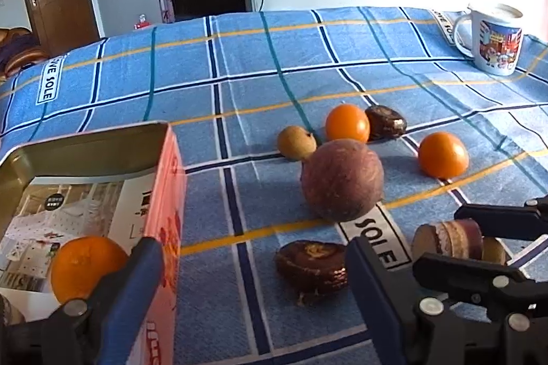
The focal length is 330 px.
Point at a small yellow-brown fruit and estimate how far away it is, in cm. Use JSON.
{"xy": [295, 143], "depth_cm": 23.9}
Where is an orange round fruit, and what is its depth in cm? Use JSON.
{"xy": [79, 264], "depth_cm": 13.6}
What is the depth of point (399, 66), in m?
0.393
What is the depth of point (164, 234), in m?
0.162
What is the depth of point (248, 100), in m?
0.340
